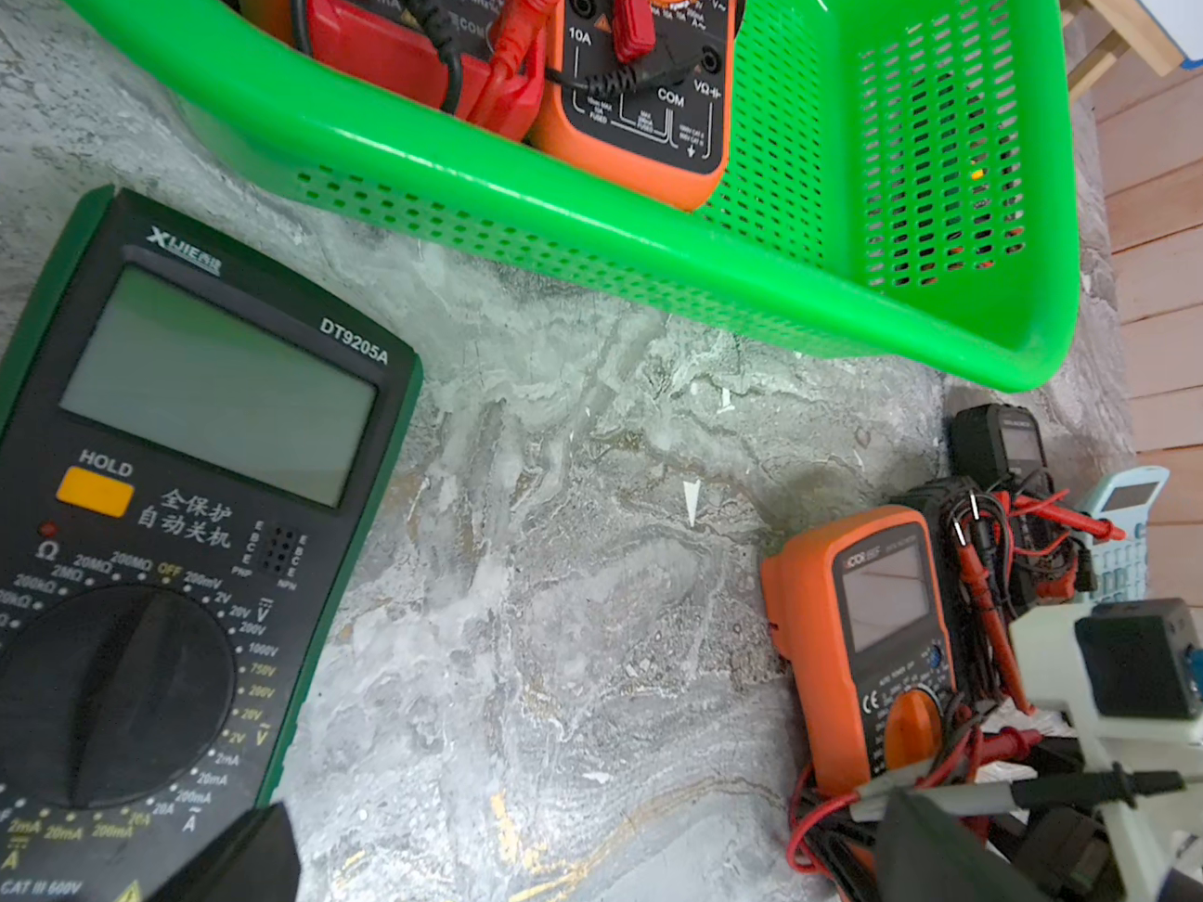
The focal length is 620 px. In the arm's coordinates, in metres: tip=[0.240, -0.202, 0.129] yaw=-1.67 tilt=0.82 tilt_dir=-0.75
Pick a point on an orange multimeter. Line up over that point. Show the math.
Orange multimeter: pixel (883, 635)
Going straight down, the gripper lands at: (380, 700)
Error right in the image ≈ 0.200 m
Error up in the image ≈ 0.012 m
Image right, in the arm's axes = (cos(yaw), sin(yaw)) = (cos(-1.67), sin(-1.67)) = (-0.099, -0.995)
Image up, in the arm's axes = (-sin(yaw), cos(yaw)) = (0.995, -0.099)
Move = error right × image right + error up × image up = 0.200 × (-0.099, -0.995) + 0.012 × (0.995, -0.099) = (-0.008, -0.200) m
Goal = tip + move = (0.240, -0.202) + (-0.008, -0.200) = (0.232, -0.402) m
Length of the move = √((-0.008)² + (-0.200)²) = 0.200 m
Already lined up (within 0.02 m)? 0.200 ≥ 0.02, so no
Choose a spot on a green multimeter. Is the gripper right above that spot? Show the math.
Green multimeter: pixel (127, 576)
Going straight down, the gripper lands at: (380, 700)
Error right in the image ≈ -0.065 m
Error up in the image ≈ 0.036 m
Image right, in the arm's axes = (cos(yaw), sin(yaw)) = (cos(-1.67), sin(-1.67)) = (-0.099, -0.995)
Image up, in the arm's axes = (-sin(yaw), cos(yaw)) = (0.995, -0.099)
Move = error right × image right + error up × image up = -0.065 × (-0.099, -0.995) + 0.036 × (0.995, -0.099) = (0.042, 0.061) m
Goal = tip + move = (0.240, -0.202) + (0.042, 0.061) = (0.282, -0.141) m
Length of the move = √(0.042² + 0.061²) = 0.074 m
Lined up (within 0.02 m)? 0.074 ≥ 0.02, so no
